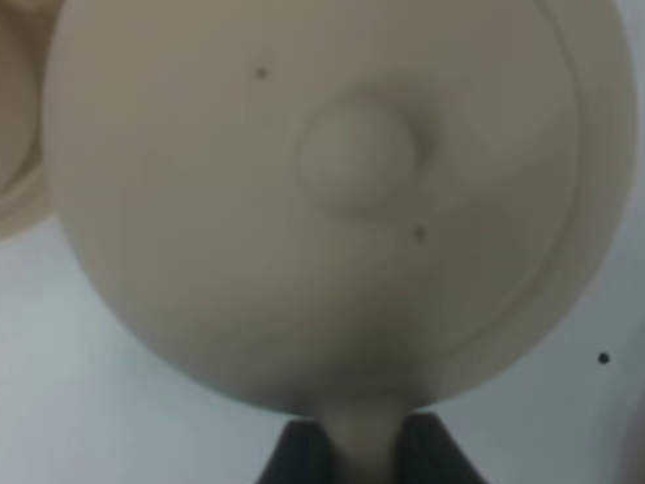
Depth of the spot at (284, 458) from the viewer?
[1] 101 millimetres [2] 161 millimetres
[1] 101 millimetres
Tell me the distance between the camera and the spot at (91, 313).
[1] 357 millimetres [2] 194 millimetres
[2] 194 millimetres
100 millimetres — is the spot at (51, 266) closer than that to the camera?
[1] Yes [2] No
[2] No
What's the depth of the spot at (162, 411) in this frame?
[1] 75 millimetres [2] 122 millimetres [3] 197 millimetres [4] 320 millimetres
[3] 197 millimetres
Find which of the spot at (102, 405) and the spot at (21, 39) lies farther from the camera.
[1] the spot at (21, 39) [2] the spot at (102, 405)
[2] the spot at (102, 405)
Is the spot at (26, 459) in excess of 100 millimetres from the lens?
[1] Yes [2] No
[1] Yes
